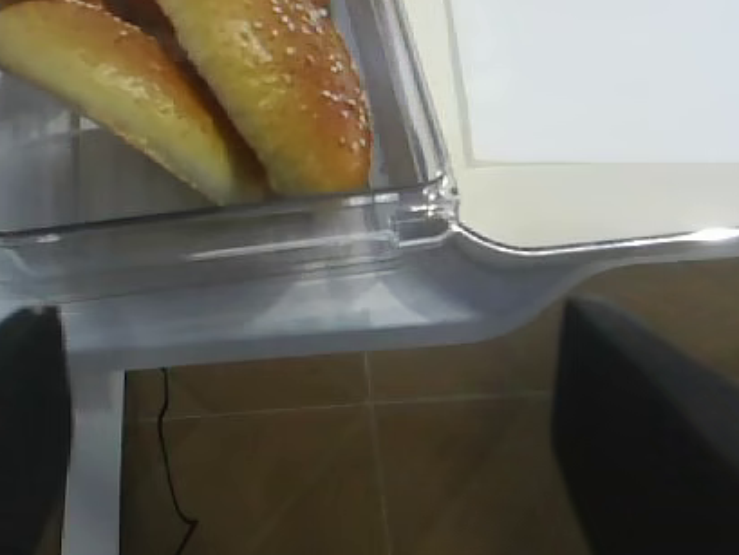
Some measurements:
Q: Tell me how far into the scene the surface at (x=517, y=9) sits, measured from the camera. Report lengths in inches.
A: It's roughly 14.0 in from the lens.
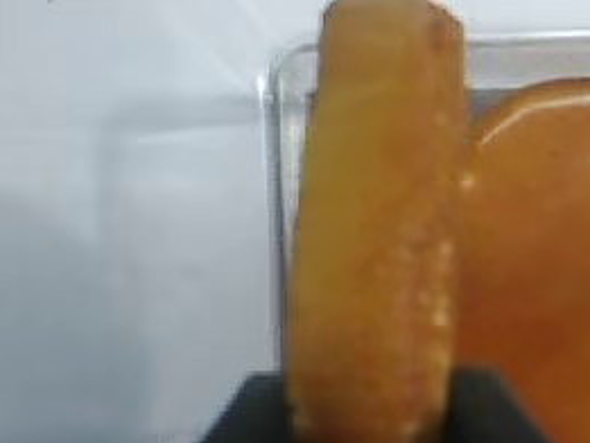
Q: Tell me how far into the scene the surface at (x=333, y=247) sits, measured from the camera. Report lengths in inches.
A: It's roughly 4.2 in from the lens.
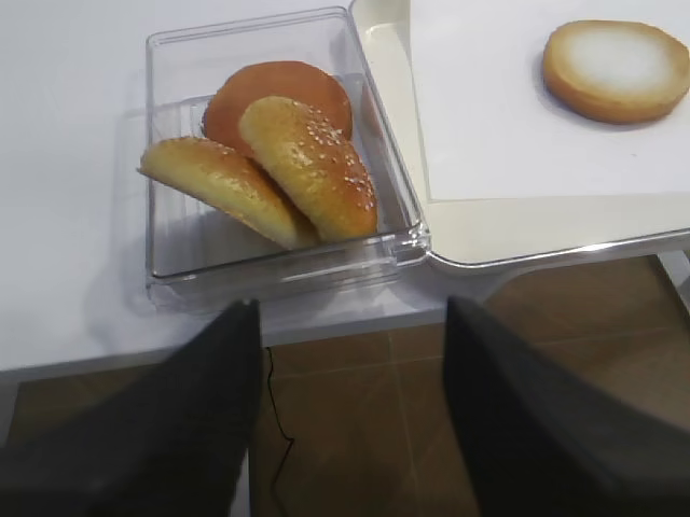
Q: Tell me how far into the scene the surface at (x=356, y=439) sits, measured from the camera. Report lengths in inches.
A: It's roughly 40.6 in from the lens.
